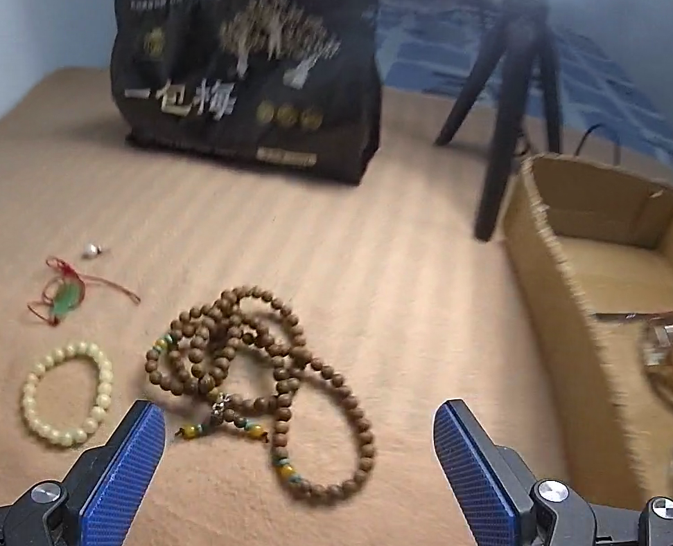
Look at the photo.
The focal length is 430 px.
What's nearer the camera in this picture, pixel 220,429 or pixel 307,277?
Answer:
pixel 220,429
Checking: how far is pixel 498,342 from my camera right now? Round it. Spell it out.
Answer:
twenty-two centimetres
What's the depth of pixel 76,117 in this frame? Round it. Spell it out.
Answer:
forty-one centimetres
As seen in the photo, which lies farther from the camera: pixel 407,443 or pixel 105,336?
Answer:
pixel 105,336
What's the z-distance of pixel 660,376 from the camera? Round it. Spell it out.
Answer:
twenty centimetres
